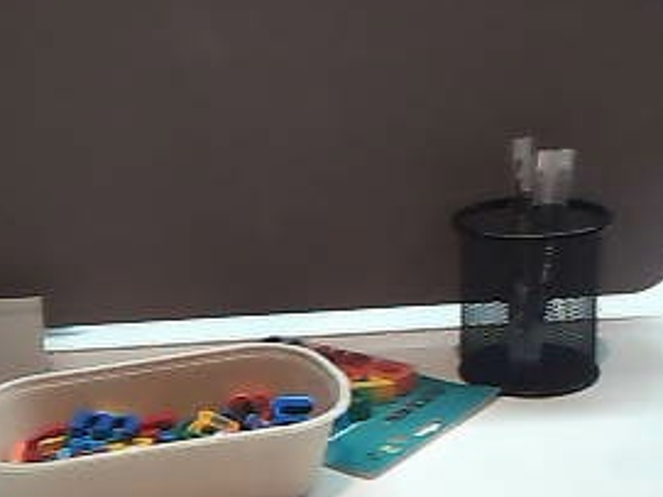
(1) From the camera, how far is the point at (182, 77)?
Solution: 68.9 centimetres
(2) depth from camera for the point at (255, 74)
Solution: 69.1 centimetres
(3) From where this photo was taken, how far away is the point at (622, 47)?
Solution: 69.5 centimetres
(4) Where along the depth axis is the point at (140, 167), counting from the camera?
Solution: 70.4 centimetres
